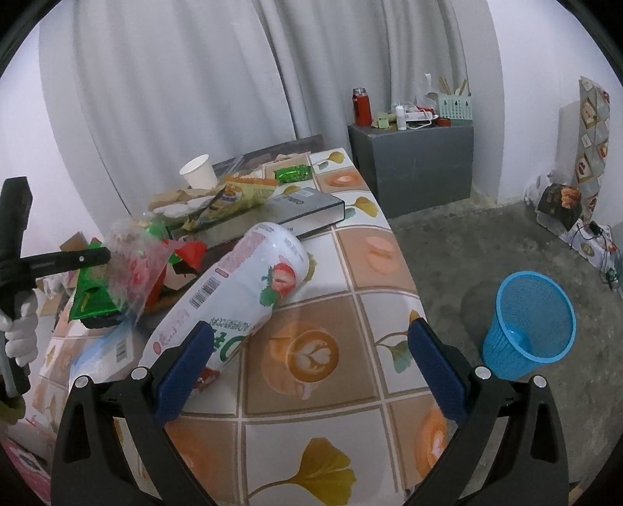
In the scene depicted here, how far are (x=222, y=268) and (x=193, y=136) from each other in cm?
117.5

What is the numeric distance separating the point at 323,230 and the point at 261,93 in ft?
3.10

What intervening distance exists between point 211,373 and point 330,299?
0.12 metres

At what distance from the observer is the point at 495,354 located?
15.89 inches

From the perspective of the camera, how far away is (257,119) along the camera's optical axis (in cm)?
101.4

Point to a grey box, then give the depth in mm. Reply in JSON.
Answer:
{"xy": [288, 212], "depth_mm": 262}

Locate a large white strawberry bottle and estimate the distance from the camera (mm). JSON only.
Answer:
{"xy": [241, 288], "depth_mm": 163}

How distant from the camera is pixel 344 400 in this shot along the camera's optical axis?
138mm

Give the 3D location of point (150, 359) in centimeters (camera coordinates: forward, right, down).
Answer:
(12.8, -11.2, 7.4)

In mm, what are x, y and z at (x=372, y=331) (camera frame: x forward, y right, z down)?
(179, 50, 61)

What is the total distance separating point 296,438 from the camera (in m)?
0.12

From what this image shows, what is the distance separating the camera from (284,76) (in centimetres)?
83.2

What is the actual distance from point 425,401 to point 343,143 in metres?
1.15

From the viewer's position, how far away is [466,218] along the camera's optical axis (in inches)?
36.25

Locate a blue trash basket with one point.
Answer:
(529,323)

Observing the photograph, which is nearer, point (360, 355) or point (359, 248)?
point (360, 355)

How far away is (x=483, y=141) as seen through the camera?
0.91 meters

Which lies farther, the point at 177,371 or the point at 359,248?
the point at 359,248

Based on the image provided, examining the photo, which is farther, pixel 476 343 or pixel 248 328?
pixel 476 343

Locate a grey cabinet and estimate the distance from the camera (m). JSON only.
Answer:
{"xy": [412, 163], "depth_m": 0.922}

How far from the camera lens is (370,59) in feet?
2.94
